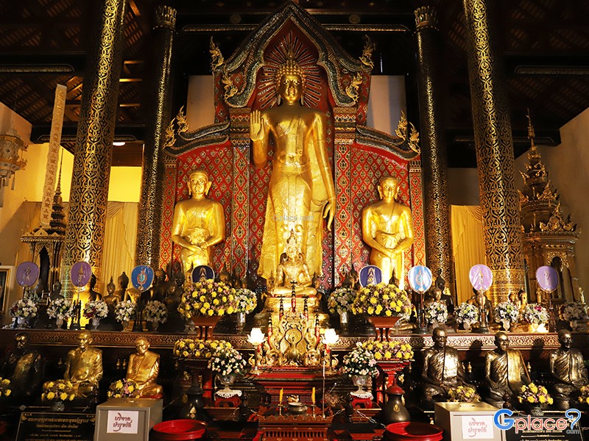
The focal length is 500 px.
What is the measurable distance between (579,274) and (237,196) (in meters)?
7.40

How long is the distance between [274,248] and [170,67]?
16.0ft

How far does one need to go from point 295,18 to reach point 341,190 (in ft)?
10.5

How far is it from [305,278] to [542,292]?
4851mm

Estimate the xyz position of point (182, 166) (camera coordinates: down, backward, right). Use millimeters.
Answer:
(-997, -9219, -2069)

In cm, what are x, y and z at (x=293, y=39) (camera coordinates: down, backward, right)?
(-335, -923, -2)

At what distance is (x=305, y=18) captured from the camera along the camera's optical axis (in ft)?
29.2

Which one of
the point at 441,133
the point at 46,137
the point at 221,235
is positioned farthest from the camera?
the point at 46,137

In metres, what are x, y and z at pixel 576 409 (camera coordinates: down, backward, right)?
(1.93, -5.12, 2.88)

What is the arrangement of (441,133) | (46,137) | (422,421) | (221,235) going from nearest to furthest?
(422,421)
(221,235)
(441,133)
(46,137)

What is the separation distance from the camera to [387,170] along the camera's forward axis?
30.0 ft

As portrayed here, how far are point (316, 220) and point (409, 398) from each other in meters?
3.58

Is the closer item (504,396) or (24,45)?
(504,396)

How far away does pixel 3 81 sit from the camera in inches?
426

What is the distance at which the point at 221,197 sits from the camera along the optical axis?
909 centimetres

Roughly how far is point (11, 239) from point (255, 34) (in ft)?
24.3

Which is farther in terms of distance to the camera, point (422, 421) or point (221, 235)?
point (221, 235)

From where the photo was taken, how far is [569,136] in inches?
451

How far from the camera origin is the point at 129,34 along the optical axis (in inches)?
455

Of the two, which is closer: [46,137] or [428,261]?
[428,261]

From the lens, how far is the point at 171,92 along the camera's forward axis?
10.7 metres

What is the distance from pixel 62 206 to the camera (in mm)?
11797

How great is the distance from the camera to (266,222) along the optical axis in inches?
335
